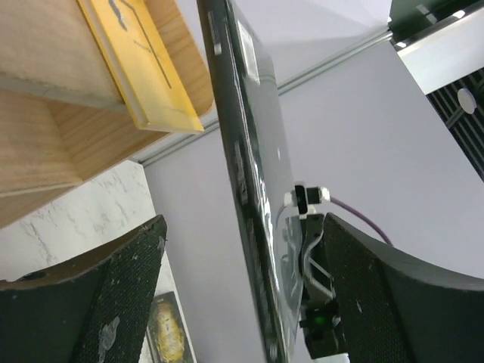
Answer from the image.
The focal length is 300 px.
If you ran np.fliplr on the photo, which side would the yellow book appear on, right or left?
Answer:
Right.
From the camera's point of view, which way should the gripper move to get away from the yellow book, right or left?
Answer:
Right.
